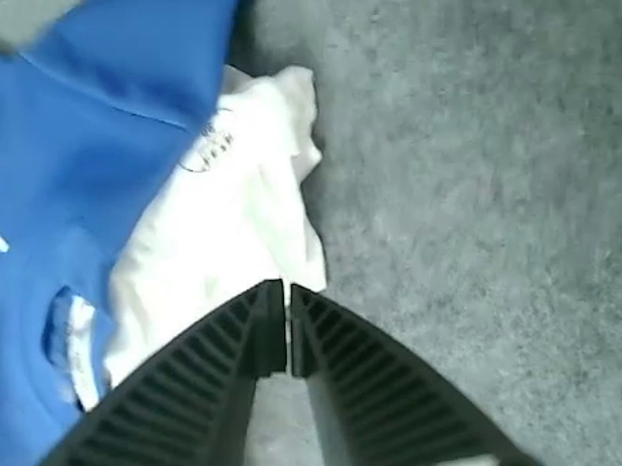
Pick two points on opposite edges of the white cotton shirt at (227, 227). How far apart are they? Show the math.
Real size: about 7.4 cm
Opposite edges: (136, 227), (313, 227)
Apparent size = 313 - 136 = 177 px
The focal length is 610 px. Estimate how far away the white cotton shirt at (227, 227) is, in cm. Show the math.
Distance from the camera = focal length * real size / apparent size = 610 * 7.4 / 177 = 25.5 cm
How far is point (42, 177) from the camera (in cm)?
26.4
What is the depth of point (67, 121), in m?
0.264
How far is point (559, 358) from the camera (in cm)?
26.2
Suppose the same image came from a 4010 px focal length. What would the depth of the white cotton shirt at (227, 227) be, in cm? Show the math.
Distance from the camera = focal length * real size / apparent size = 4010 * 7.4 / 177 = 167.6 cm
